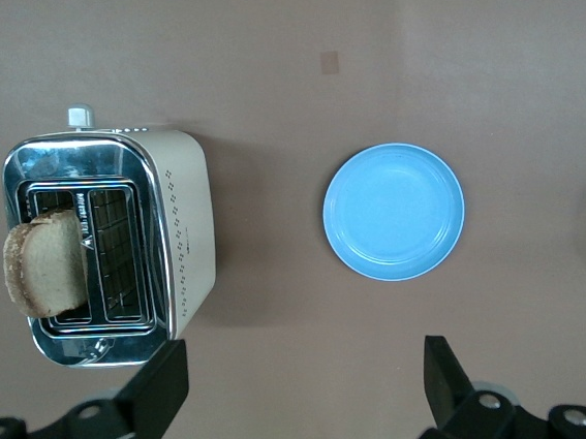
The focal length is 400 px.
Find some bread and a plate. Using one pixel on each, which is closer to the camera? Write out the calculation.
Bread: pixel (42, 252), depth ≈ 37.4 cm
Plate: pixel (394, 201), depth ≈ 57.6 cm
Compare the depths: 37.4 < 57.6
Closer to the camera: bread
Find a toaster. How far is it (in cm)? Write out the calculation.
Pixel: (134, 185)
Edge pixels: (99, 130), (125, 364)
Apparent size = √((125 - 99)² + (364 - 130)²) = 235 px
Actual size ≈ 24.7 cm
Distance from the camera = focal length × actual size / apparent size = 400 × 24.7 / 235 = 42.0 cm
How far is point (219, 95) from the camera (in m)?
0.548
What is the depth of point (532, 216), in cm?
59.0
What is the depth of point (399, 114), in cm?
55.8
